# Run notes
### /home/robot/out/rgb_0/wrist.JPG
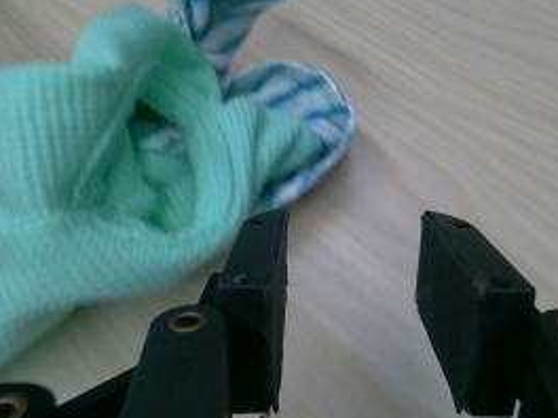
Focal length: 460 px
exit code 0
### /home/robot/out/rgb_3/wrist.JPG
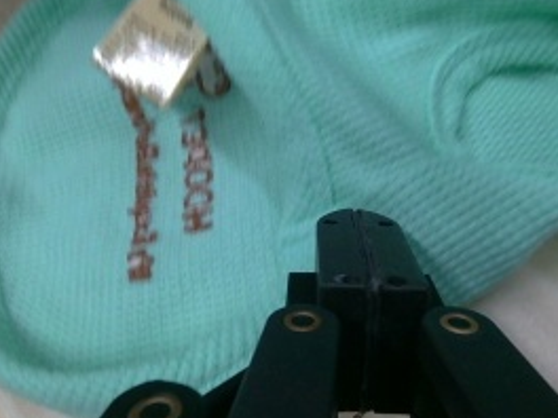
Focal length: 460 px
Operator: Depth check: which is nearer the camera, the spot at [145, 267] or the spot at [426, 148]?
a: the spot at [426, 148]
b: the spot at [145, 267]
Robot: a: the spot at [426, 148]
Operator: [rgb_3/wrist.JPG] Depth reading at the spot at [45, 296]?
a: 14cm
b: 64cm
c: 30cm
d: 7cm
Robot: a: 14cm
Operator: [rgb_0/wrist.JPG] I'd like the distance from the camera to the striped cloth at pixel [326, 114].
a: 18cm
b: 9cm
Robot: a: 18cm
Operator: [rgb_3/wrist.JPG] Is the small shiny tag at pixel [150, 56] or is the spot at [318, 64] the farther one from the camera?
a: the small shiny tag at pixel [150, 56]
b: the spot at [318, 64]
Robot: a: the small shiny tag at pixel [150, 56]
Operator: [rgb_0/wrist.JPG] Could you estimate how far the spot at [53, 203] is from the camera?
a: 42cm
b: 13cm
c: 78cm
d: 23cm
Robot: b: 13cm
